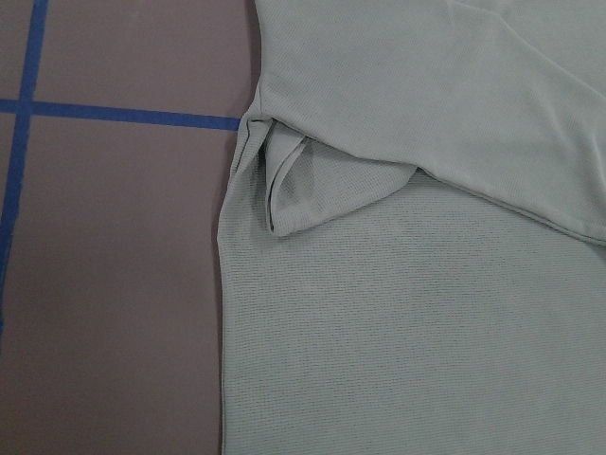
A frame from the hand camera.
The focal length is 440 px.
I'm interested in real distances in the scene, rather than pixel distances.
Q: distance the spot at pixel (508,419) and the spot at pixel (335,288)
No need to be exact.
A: Just about 6 inches.
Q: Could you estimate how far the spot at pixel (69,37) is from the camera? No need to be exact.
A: Its depth is about 12 inches.
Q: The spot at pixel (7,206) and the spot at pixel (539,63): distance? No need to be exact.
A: Somewhere around 17 inches.
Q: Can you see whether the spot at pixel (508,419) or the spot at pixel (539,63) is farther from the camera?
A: The spot at pixel (539,63), I'd say.
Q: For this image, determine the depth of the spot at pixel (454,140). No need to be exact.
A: Around 14 inches.
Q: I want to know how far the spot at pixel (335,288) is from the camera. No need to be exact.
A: Its depth is about 12 inches.
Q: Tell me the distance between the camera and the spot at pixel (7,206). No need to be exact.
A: I'd say 11 inches.
